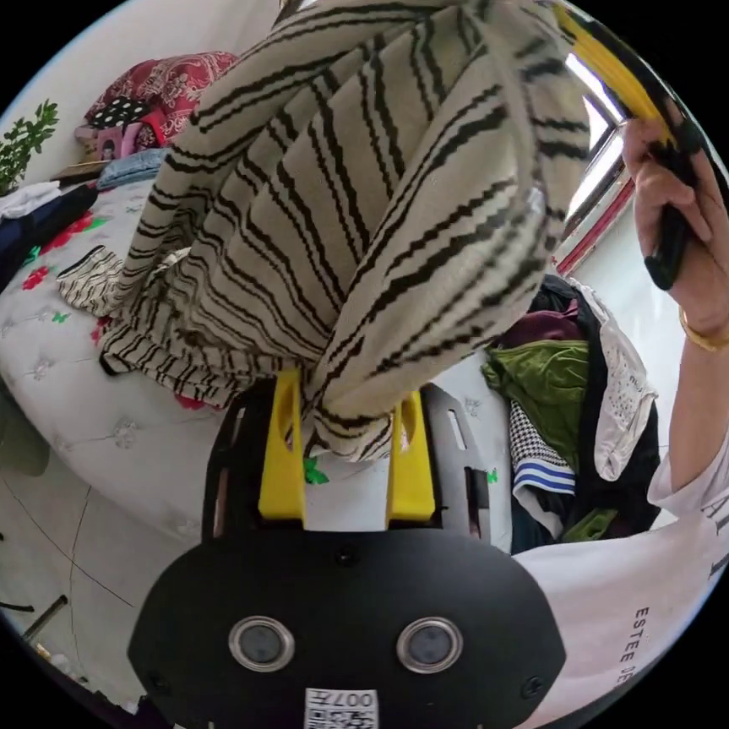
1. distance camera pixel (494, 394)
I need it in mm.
466
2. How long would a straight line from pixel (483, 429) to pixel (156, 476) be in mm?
476
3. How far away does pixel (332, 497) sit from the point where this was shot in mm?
224
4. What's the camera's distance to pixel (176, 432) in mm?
188
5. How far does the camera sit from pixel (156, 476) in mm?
154
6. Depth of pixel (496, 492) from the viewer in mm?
326
